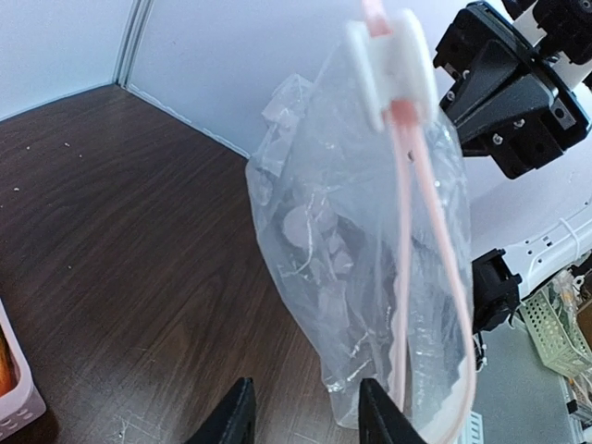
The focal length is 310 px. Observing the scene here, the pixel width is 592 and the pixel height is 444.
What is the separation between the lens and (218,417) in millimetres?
68

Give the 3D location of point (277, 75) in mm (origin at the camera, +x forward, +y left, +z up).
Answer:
(499, 47, 274)

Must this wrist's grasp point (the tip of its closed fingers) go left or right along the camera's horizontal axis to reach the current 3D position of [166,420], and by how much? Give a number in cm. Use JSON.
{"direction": "left", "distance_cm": 10.9}

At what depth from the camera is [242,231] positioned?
15.53 inches

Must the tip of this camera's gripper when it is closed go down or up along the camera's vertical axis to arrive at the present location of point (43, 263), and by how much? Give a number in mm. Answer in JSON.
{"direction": "up", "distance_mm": 23}

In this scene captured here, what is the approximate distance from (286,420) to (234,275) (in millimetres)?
165

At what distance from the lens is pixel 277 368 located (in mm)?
280

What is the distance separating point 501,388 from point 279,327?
402mm

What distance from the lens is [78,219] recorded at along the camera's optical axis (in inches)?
10.91

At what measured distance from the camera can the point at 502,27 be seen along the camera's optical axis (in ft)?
0.398

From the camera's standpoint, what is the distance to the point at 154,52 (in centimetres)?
51.5

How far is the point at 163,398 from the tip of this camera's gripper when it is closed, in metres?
0.181

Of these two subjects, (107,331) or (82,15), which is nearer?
(107,331)

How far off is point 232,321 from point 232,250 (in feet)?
0.319

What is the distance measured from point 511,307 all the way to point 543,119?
29.6 cm

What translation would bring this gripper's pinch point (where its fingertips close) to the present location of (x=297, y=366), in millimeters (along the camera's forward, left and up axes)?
(198, 8, -82)

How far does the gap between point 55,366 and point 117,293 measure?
9.2 cm

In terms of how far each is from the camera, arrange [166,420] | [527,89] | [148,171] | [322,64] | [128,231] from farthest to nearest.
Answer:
[322,64]
[148,171]
[128,231]
[166,420]
[527,89]

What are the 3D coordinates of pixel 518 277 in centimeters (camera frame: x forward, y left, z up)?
(32.4, -26.9, -5.8)

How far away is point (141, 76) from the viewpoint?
548mm

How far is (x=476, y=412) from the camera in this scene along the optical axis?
1.132 ft

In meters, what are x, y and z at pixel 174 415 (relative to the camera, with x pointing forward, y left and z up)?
(0.202, 0.102, -0.146)

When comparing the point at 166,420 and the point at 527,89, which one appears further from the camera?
the point at 166,420

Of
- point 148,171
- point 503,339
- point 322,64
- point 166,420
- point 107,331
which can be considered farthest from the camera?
point 503,339

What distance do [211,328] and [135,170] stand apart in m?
0.243

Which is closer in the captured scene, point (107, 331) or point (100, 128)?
point (107, 331)

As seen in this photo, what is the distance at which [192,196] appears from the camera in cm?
39.5
